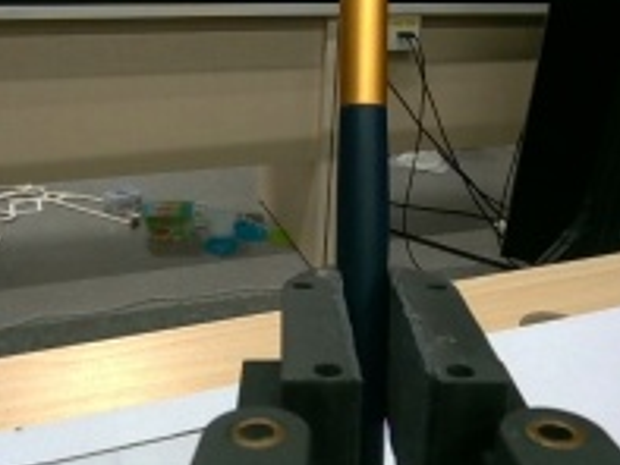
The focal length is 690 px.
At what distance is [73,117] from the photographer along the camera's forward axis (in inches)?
58.96

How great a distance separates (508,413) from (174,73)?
1.522 metres

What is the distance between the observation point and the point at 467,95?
1708mm

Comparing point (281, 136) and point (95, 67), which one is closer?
point (95, 67)

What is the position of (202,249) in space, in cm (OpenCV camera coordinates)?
(-32.1, 5.4, 205.7)

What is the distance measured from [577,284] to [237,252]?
1.573 m

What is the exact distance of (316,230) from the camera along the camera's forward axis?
185.7cm

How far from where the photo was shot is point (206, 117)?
5.207ft

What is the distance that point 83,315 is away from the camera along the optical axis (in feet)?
5.603

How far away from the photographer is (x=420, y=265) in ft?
6.039

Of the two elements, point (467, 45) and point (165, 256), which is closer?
point (467, 45)

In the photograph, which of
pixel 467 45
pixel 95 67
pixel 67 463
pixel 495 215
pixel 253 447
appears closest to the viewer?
pixel 253 447

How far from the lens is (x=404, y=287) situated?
0.101 meters

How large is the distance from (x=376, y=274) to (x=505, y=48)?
1698mm

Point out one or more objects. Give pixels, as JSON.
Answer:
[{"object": "thin upright pen", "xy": [360, 139]}]

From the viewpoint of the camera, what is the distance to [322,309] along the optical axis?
0.311 ft

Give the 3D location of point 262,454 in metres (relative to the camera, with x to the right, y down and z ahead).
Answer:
(-0.005, 0.022, 0.066)

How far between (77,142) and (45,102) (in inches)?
4.30
